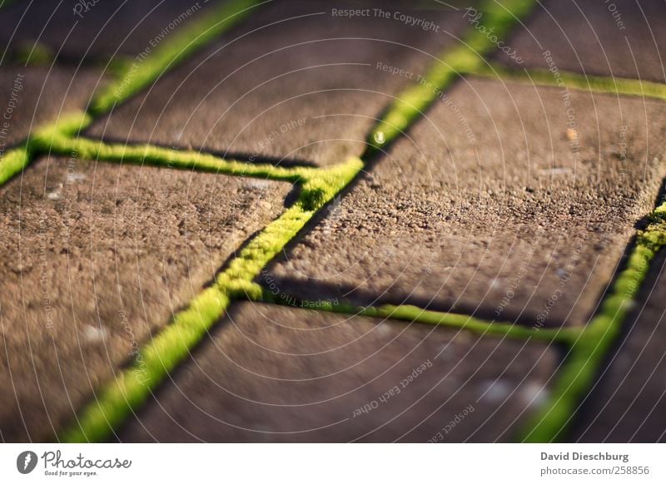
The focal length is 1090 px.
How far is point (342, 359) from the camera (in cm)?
28.1
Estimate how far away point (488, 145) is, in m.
0.336
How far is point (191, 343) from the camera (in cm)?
28.0
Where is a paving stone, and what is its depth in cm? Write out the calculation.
Pixel: (343, 379)
Opposite edges: (156, 392), (549, 376)
Size in pixels = sqrt((549 - 156)^2 + (392 - 376)^2) = 393 px
Real size ≈ 10.0 cm
Distance = focal length * real size / size in pixels = 1090 * 10.0 / 393 = 27.7 cm
